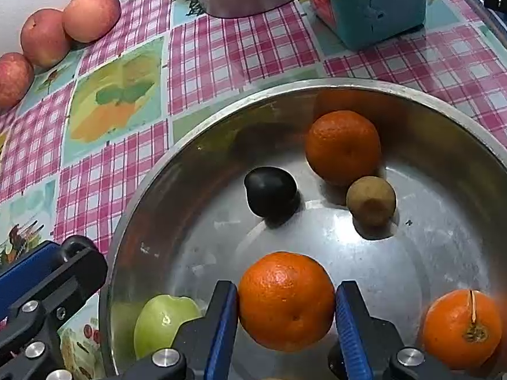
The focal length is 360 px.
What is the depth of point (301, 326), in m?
0.11
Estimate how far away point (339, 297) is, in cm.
11.2
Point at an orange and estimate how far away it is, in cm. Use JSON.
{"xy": [285, 302], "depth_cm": 11.2}
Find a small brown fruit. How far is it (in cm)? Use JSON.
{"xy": [371, 200], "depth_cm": 16.8}
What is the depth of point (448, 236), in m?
0.17
